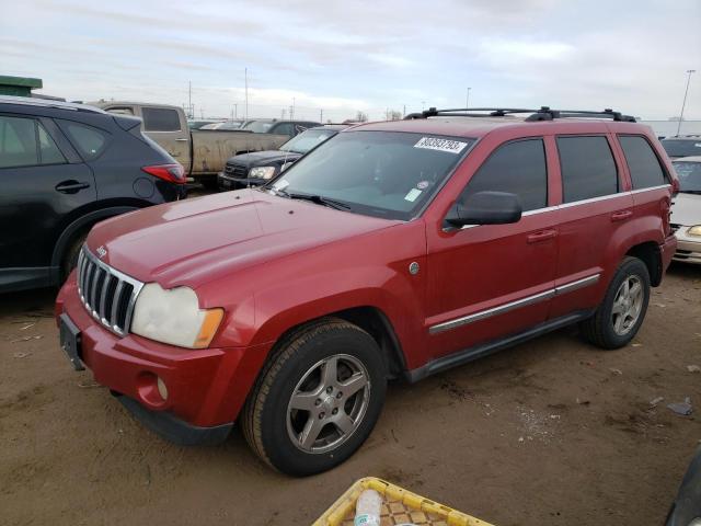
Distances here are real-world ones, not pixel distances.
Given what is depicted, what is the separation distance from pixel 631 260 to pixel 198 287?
3.55 m

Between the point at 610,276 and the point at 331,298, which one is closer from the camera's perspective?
the point at 331,298

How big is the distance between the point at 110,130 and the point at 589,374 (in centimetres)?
447

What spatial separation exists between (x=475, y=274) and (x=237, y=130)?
430 inches

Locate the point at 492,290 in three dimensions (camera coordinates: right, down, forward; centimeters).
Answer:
(86, 17, 337)

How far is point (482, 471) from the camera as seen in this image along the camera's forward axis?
293cm

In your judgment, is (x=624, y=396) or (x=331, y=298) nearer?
(x=331, y=298)

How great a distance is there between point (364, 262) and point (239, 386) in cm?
84

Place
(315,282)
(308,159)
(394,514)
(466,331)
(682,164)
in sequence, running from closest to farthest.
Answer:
(394,514)
(315,282)
(466,331)
(308,159)
(682,164)

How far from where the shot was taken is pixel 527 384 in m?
3.94

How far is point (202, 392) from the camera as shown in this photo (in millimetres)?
2367

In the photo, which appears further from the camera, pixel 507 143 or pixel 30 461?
pixel 507 143

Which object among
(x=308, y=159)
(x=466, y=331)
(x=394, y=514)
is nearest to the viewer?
(x=394, y=514)

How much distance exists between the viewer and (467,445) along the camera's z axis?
3.16 m

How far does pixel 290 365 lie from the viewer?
99.7 inches

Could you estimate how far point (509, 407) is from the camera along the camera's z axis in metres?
3.59

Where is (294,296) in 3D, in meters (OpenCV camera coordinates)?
(-0.25, 0.15, 2.50)

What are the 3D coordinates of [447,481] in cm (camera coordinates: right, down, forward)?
(49, 111, 284)

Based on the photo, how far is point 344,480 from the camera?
9.20ft

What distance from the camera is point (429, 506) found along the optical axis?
6.80ft

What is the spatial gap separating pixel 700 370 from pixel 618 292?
2.81 feet

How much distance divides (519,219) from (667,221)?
238cm

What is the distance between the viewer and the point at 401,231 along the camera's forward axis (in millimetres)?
2918
